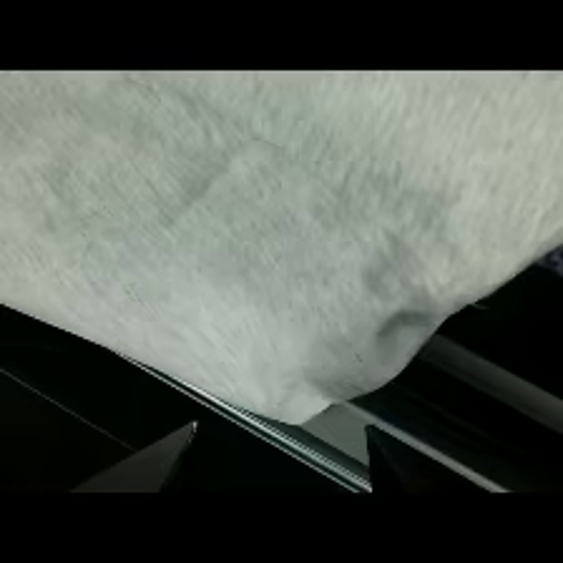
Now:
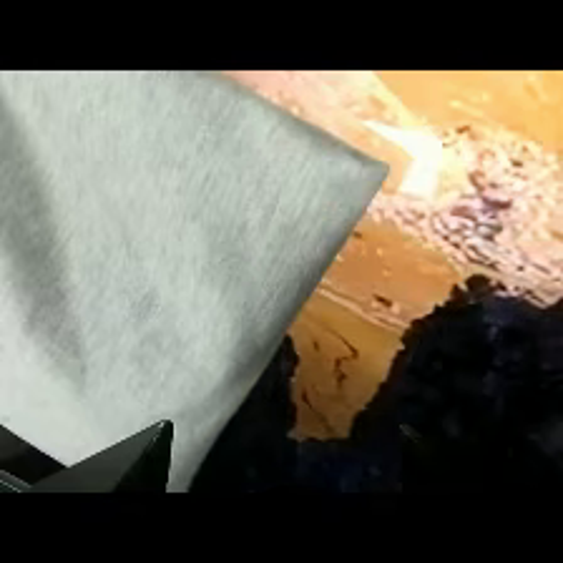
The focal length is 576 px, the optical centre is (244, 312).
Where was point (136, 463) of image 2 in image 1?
on the gripper
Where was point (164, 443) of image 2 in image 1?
on the gripper
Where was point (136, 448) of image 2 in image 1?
on the gripper
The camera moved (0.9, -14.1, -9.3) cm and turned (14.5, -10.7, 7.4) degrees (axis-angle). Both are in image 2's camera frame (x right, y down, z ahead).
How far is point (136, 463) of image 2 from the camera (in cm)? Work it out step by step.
Match in image 1: it moves with the camera, so can't triangulate
Depth ≈ 13.5 cm
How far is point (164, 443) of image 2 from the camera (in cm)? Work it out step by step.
Match in image 1: it moves with the camera, so can't triangulate
Depth ≈ 15.8 cm
